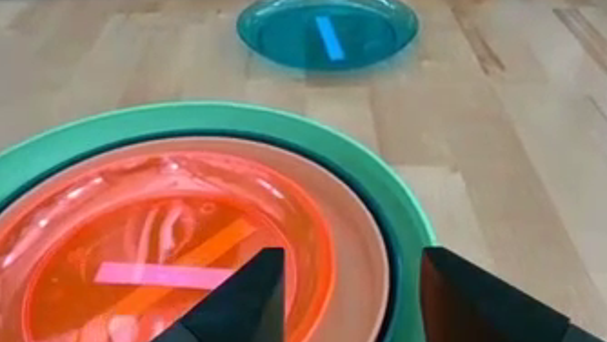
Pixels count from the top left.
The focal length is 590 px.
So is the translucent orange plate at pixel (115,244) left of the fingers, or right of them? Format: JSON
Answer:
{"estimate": "left"}
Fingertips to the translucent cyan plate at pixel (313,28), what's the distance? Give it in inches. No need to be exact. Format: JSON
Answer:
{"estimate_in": 17}
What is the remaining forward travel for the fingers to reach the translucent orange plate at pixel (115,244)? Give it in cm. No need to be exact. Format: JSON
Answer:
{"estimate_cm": 15}
